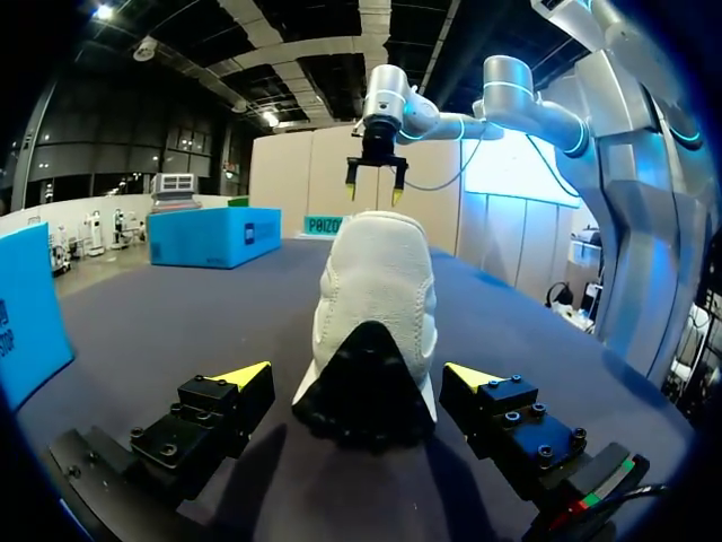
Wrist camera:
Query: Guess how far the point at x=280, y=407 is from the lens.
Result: 0.14 m.
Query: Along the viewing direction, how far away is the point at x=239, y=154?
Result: 5.50 m.
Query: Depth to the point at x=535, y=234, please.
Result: 1.99 m.
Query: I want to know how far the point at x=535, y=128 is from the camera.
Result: 0.35 m.
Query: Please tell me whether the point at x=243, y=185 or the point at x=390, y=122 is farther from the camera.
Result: The point at x=243, y=185.
